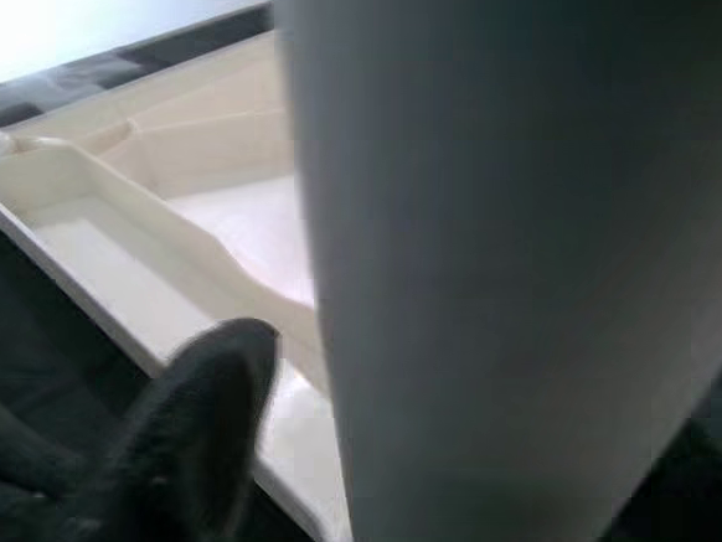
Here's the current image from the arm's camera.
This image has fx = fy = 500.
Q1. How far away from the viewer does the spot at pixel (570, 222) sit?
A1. 4.3 cm

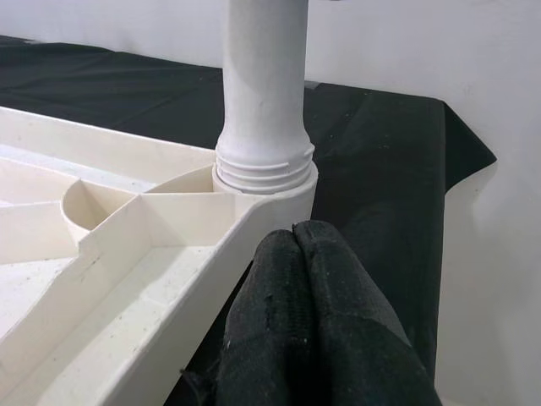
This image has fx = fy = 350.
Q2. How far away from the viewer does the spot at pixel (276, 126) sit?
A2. 19.2 cm

